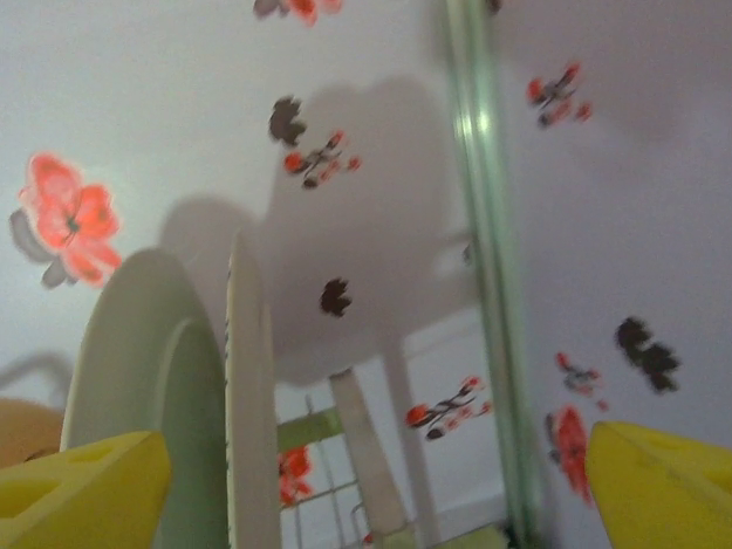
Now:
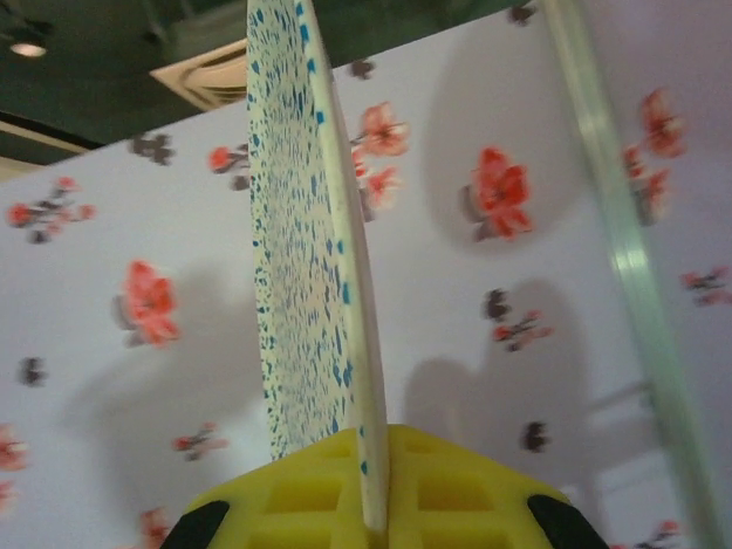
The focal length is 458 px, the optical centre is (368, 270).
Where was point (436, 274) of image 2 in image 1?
[195, 66]
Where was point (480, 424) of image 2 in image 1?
[268, 284]
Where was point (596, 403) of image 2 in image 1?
[411, 255]
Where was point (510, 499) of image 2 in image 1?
on the gripper
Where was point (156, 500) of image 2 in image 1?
out of view
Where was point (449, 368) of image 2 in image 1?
[221, 210]
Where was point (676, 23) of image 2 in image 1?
out of view
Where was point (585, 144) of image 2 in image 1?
out of view
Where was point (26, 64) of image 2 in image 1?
out of view
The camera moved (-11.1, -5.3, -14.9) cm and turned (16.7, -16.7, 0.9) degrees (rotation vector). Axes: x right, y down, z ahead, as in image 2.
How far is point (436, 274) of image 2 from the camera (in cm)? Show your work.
Same point in image 1: (195, 66)
Lens distortion: small
With the camera's turn undone = (195, 66) rotated by (-16.7, 16.7, -0.9) degrees = (342, 221)
Disparity in x = 342 - 436 = -94 px
Pixels from centre = 342 - 368 = -26 px
Depth = (focal length * move right - pixels from centre * move ahead) / disparity = (458 * (-11.1) - (-26) * (-14.9)) / (-94) = (-5083.8 - 387.4) / (-94) = -5471.2 / (-94) = 58.2 cm
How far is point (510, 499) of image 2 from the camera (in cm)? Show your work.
Same point in image 1: it moves with the camera, so can't triangulate
Estimated depth ≈ 6.2 cm
